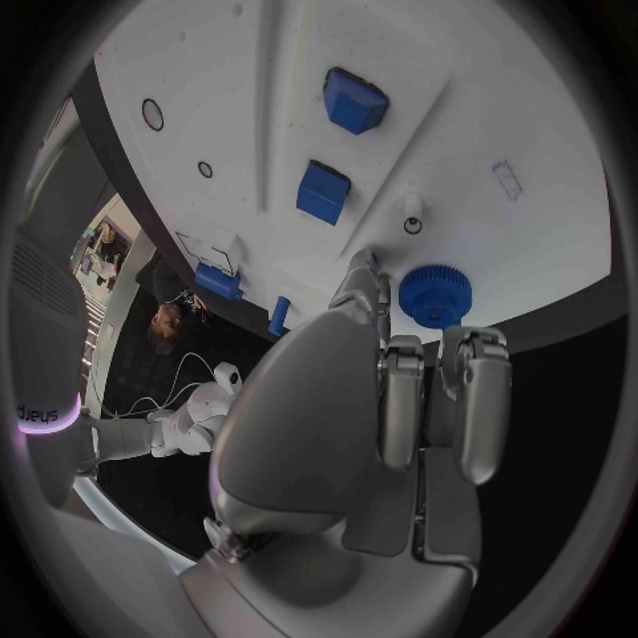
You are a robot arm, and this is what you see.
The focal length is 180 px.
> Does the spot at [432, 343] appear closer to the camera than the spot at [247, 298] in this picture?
yes
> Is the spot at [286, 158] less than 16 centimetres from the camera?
yes
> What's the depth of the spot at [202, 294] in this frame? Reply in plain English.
About 46 centimetres.
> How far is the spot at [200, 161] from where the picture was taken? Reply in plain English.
Approximately 8 centimetres.
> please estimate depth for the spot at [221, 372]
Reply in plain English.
It's roughly 29 centimetres from the lens.
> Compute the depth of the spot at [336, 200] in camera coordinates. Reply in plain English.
About 7 centimetres.
